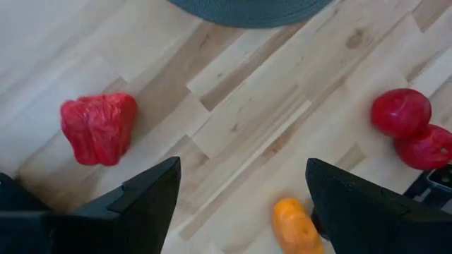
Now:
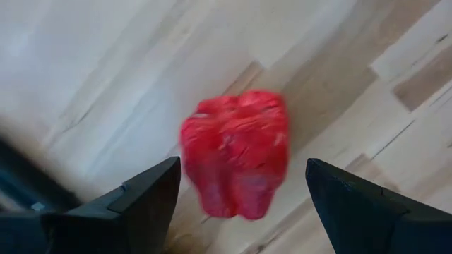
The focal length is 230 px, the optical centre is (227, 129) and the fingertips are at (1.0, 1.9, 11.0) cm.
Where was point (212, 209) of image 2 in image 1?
[83, 158]
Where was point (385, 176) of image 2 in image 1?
[200, 148]
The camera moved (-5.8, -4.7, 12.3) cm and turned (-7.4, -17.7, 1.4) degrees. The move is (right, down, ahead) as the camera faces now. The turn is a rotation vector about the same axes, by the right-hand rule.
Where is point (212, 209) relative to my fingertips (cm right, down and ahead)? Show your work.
Same point in image 1: (83, 158)
Lens distortion: small
Corrected for the turn = (83, 158) rotated by (7.4, 17.7, -1.4) degrees = (169, 128)
Disparity in y = 128 − 209 = -81 px
Pixels from centre = 128 − 129 = -1 px
Depth = (focal length × move down − pixels from centre × move ahead) / disparity = (230 × (-4.7) − (-1) × 12.3) / (-81) = (-1081 − (-12.3)) / (-81) = -1068.7 / (-81) = 13.2 cm
Right of the camera = (x − centre x) × depth / focal length = (212 − 227) × 13.2 / 230 = -0.9 cm
Down from the camera = (y − centre y) × depth / focal length = (209 − 129) × 13.2 / 230 = 4.6 cm
Offset = (right, down, depth) − fingertips = (-0.9, 4.6, 13.2) − (1.0, 1.9, 11.0) = (-1.9, 2.7, 2.2) cm
Would closing now pinch that exact spot? no
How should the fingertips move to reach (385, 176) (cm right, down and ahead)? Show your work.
Same point in image 1: (200, 148)
Lens distortion: small
Corrected for the turn = (200, 148) rotated by (7.4, 17.7, -1.4) degrees = (272, 118)
Disparity in x = 272 − 385 = -113 px
Pixels from centre = 272 − 227 = 45 px
Depth = (focal length × move right − pixels from centre × move ahead) / disparity = (230 × (-5.8) − 45 × 12.3) / (-113) = (-1334 − 553.5) / (-113) = -1887.5 / (-113) = 16.7 cm
Right of the camera ≈ 11.7 cm
Down from the camera ≈ 3.5 cm
Offset = (right, down, depth) − fingertips = (11.7, 3.5, 16.7) − (1.0, 1.9, 11.0) = (10.7, 1.6, 5.7) cm
Would closing now pinch that exact spot? no
